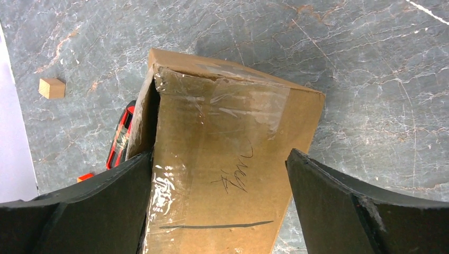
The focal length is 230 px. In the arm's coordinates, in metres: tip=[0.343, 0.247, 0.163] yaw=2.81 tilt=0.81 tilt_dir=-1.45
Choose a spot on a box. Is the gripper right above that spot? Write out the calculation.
Box: at (230, 116)
Where the gripper would land: (220, 153)
Error right in the picture: about 0.009 m
Error up in the picture: about 0.025 m
Picture right, in the arm's axes = (cos(yaw), sin(yaw)) = (cos(2.81), sin(2.81)) = (-0.946, 0.326)
Picture up, in the arm's axes = (-sin(yaw), cos(yaw)) = (-0.326, -0.946)
Move = error right * picture right + error up * picture up = 0.009 * (-0.946, 0.326) + 0.025 * (-0.326, -0.946) = (-0.017, -0.021) m
Target = tip + move = (0.343, 0.247) + (-0.017, -0.021) = (0.326, 0.226) m
Distance to move = sqrt((-0.017)^2 + (-0.021)^2) = 0.027 m
Lined up (within 0.02 m)? 0.027 >= 0.02, so no
